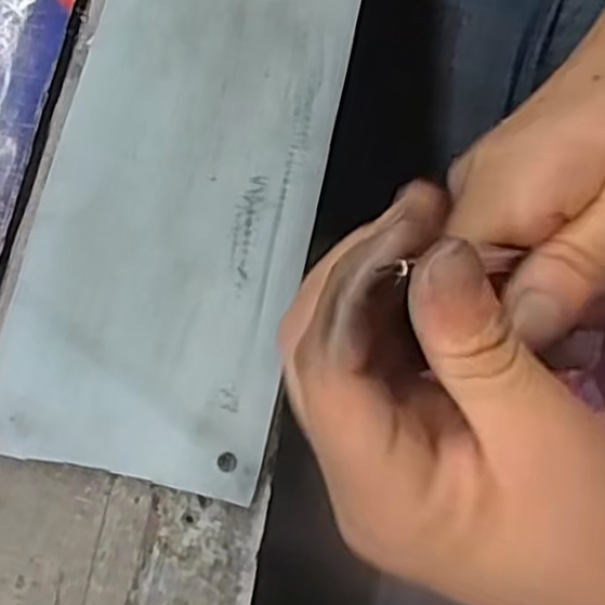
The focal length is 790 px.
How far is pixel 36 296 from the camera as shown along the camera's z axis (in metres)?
0.259

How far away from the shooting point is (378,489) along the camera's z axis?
0.204 m

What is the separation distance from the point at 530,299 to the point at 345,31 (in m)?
0.123

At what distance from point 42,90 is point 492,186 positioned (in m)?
0.158

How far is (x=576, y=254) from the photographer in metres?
0.230

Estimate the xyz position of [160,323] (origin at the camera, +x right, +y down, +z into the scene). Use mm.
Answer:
(-48, 7, 266)

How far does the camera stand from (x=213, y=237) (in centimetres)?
27.3

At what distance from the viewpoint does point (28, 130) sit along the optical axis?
0.269m

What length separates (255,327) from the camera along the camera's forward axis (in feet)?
0.891

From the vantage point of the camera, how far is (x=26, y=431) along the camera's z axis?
0.827 feet

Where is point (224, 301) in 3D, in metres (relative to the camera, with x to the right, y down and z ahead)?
(-0.027, -0.001, 0.271)

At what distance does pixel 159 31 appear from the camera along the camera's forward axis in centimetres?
28.0

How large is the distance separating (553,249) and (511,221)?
0.015 meters

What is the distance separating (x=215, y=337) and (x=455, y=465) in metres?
0.092

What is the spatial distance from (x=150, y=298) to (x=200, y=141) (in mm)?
59

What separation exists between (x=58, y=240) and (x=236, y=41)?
0.325ft

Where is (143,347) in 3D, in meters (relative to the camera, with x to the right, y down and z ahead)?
(-0.053, 0.015, 0.263)

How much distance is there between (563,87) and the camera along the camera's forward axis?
236 millimetres
